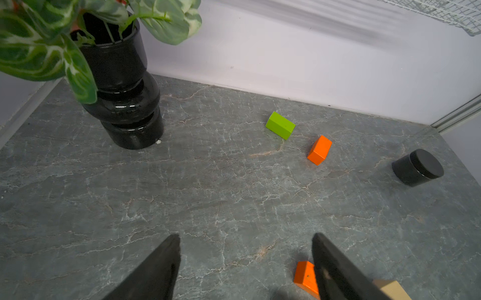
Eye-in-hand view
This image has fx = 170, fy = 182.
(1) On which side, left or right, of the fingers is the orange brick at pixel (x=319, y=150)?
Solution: The orange brick at pixel (x=319, y=150)? right.
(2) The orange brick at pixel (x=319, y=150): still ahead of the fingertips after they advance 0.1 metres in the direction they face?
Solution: yes
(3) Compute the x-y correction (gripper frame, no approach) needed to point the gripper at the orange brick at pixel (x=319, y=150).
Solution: It's 0.170 metres right and 0.084 metres down.
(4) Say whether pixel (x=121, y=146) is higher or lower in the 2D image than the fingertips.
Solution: In the 2D image, pixel (x=121, y=146) appears higher than the fingertips.
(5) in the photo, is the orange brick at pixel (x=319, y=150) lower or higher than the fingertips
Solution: In the photo, the orange brick at pixel (x=319, y=150) appears higher than the fingertips.
